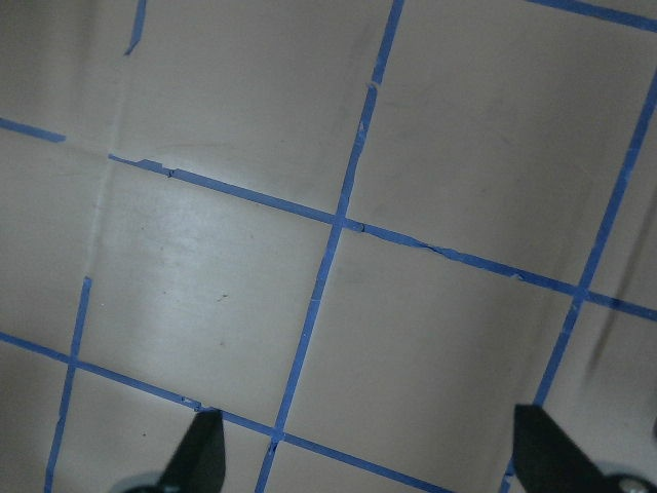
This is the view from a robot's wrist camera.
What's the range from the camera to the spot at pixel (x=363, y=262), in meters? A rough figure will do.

0.47 meters

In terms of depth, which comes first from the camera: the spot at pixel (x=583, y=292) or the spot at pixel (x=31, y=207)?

the spot at pixel (x=583, y=292)

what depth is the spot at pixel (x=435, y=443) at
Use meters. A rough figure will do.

0.49 meters

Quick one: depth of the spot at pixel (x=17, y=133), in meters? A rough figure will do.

0.51 meters

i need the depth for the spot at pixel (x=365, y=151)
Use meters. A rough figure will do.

0.46 meters

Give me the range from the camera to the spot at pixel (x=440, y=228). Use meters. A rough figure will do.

0.46 meters

